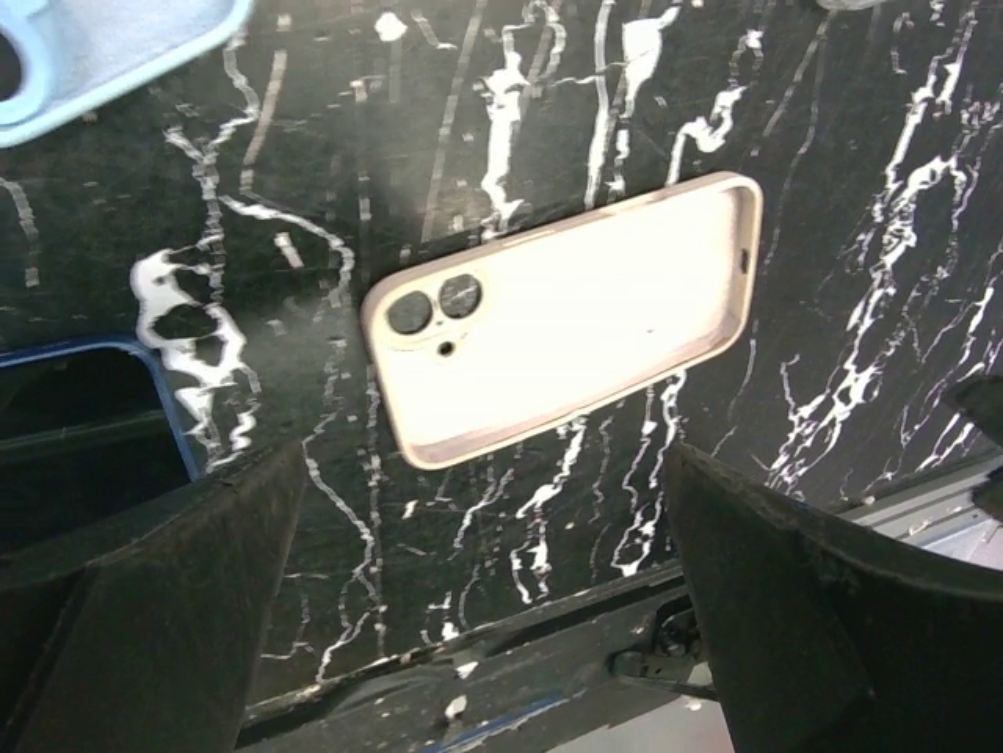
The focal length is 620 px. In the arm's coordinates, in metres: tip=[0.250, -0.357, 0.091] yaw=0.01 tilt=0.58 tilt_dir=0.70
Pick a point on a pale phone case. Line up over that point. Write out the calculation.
Pale phone case: pixel (604, 301)
Where the gripper would land: (392, 346)
Offset right in the picture ≈ 0.080 m
Offset up in the picture ≈ 0.003 m
Picture right, in the arm's axes = (cos(yaw), sin(yaw)) = (cos(0.01), sin(0.01)) = (1.000, 0.010)
Picture up, in the arm's axes = (-sin(yaw), cos(yaw)) = (-0.010, 1.000)
Move = offset right · picture right + offset up · picture up = 0.080 · (1.000, 0.010) + 0.003 · (-0.010, 1.000) = (0.080, 0.004) m
Goal = tip + move = (0.250, -0.357) + (0.080, 0.004) = (0.330, -0.353) m
Length of the move = √(0.080² + 0.004²) = 0.080 m
Lined up already (within 0.02 m)? 0.080 ≥ 0.02, so no
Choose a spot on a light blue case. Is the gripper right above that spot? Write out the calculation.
Light blue case: pixel (85, 50)
Where the gripper would land: (392, 346)
Offset right in the picture ≈ -0.065 m
Offset up in the picture ≈ 0.087 m
Picture right, in the arm's axes = (cos(yaw), sin(yaw)) = (cos(0.01), sin(0.01)) = (1.000, 0.010)
Picture up, in the arm's axes = (-sin(yaw), cos(yaw)) = (-0.010, 1.000)
Move = offset right · picture right + offset up · picture up = -0.065 · (1.000, 0.010) + 0.087 · (-0.010, 1.000) = (-0.066, 0.086) m
Goal = tip + move = (0.250, -0.357) + (-0.066, 0.086) = (0.184, -0.271) m
Length of the move = √((-0.066)² + 0.086²) = 0.108 m
Lined up (within 0.02 m)? 0.108 ≥ 0.02, so no
